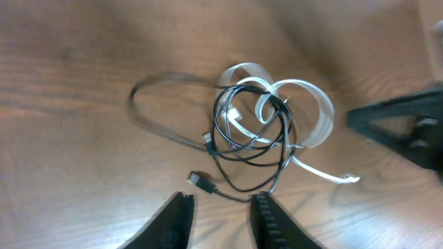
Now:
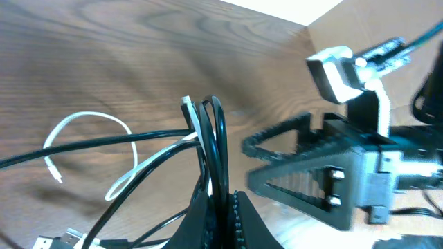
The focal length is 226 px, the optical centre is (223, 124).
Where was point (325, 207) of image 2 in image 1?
moved
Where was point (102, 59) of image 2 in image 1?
[213, 12]
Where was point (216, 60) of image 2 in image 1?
[311, 22]
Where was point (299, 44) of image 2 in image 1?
[403, 12]
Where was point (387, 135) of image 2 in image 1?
out of view
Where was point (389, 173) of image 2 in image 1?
out of view
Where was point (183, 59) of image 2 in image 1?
[280, 19]
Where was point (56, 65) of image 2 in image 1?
[179, 15]
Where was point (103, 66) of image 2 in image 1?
[213, 19]
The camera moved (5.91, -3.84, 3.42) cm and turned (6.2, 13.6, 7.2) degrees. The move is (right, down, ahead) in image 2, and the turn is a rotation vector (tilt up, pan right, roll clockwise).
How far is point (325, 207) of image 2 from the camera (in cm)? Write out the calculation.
In image 1: it moved, so can't triangulate
Estimated depth ≈ 15.7 cm
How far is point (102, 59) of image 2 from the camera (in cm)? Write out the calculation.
In image 1: (213, 12)
Lens distortion: small
Corrected for the turn = (213, 12) rotated by (-6.2, -13.6, -7.2) degrees = (147, 42)
Shift in x = 147 - 102 = 45 px
Pixels from centre = 147 - 223 = -76 px
Depth = (focal length × move right - pixels from centre × move ahead) / shift = (226 × 5.91 - (-76) × 3.42) / 45 = (1335.66 - (-259.92)) / 45 = 1595.58 / 45 = 35.5 cm
